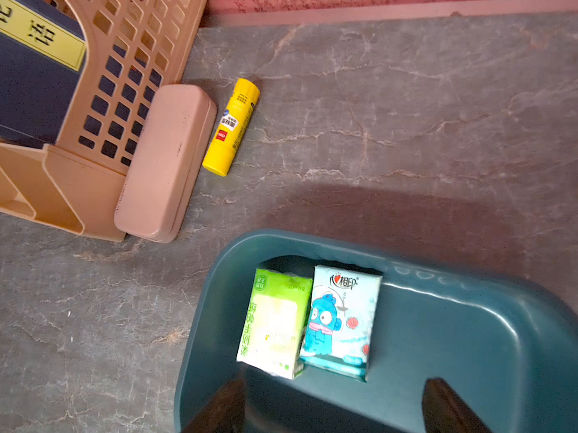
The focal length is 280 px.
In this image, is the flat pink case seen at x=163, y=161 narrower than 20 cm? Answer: yes
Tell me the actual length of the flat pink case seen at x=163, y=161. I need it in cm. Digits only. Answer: 16.2
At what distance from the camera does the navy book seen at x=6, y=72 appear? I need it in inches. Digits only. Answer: 10.3
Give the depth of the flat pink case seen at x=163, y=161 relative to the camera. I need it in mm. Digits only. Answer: 290
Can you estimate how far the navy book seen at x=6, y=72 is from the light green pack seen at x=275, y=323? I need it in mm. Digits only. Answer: 342
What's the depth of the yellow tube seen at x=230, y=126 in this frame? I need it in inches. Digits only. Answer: 11.2
